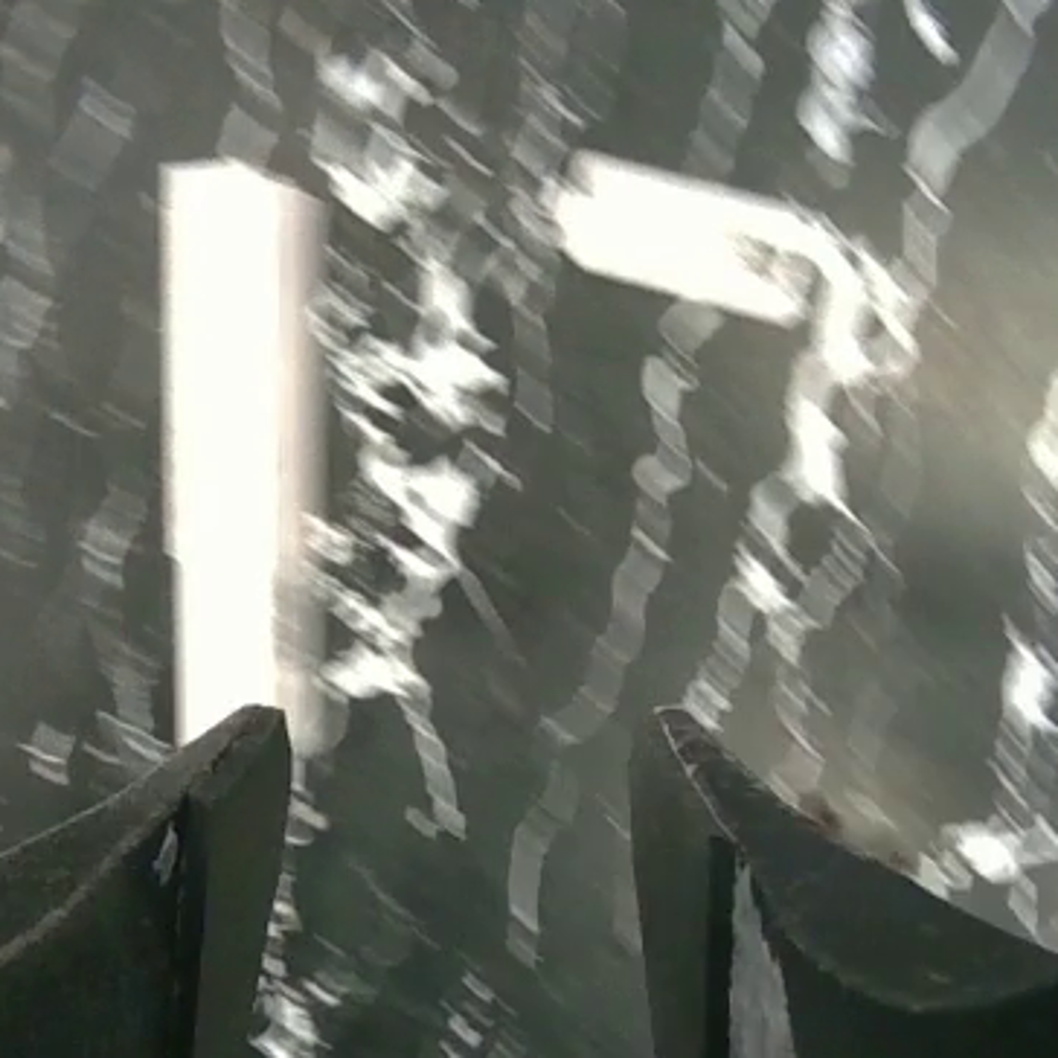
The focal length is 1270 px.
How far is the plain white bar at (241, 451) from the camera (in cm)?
33.2
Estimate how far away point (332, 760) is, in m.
0.352
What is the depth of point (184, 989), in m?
0.101
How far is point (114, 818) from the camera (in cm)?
10.6
